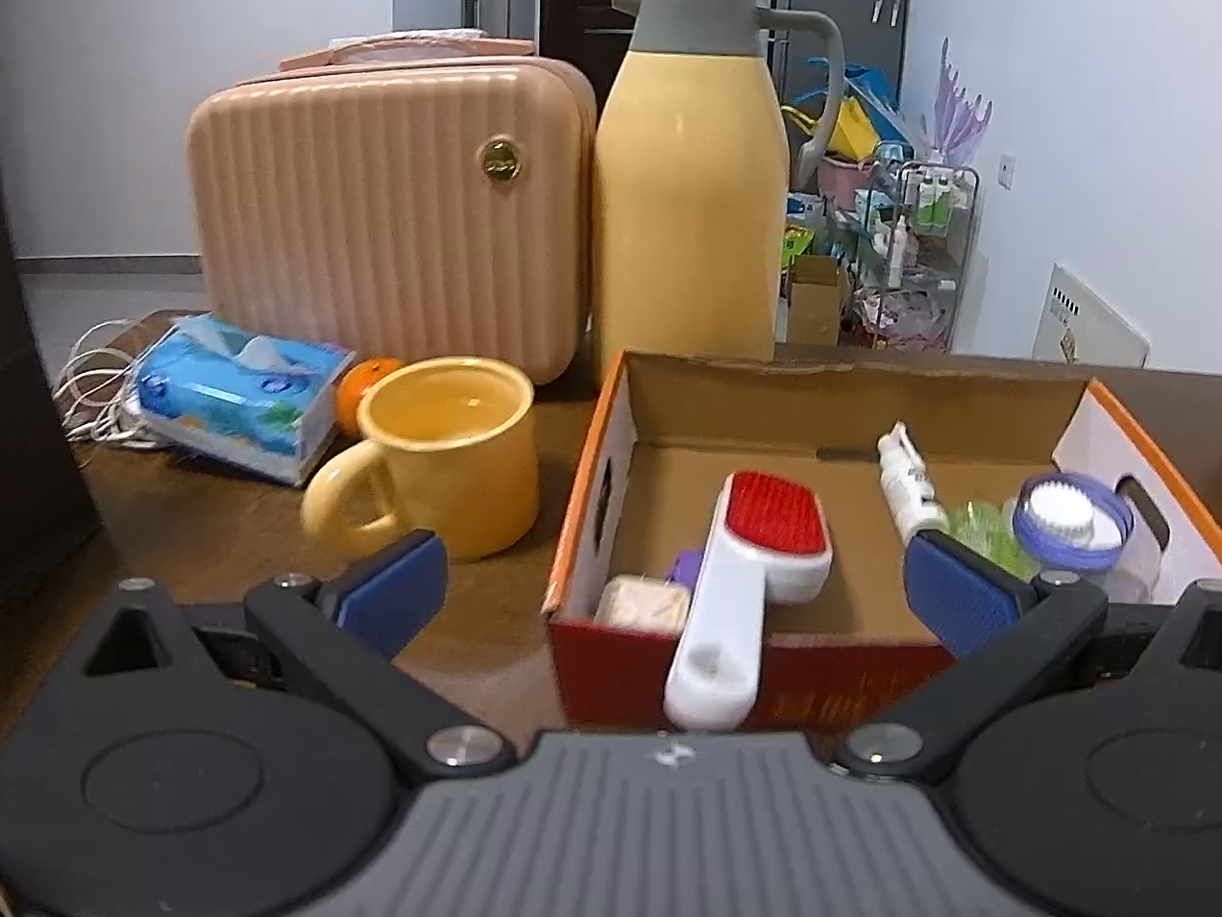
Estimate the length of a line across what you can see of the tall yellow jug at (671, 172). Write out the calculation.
Real size ≈ 13.4 cm
Edge pixels: (595, 163), (789, 188)
Apparent size = √((789 - 595)² + (188 - 163)²) = 196 px
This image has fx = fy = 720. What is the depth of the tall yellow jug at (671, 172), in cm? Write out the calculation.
Distance from the camera = focal length × real size / apparent size = 720 × 13.4 / 196 = 49.2 cm
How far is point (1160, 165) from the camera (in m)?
1.057
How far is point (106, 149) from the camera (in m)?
2.511
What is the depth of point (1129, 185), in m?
1.164
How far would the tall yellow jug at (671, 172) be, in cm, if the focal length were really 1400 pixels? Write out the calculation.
Distance from the camera = focal length × real size / apparent size = 1400 × 13.4 / 196 = 95.7 cm
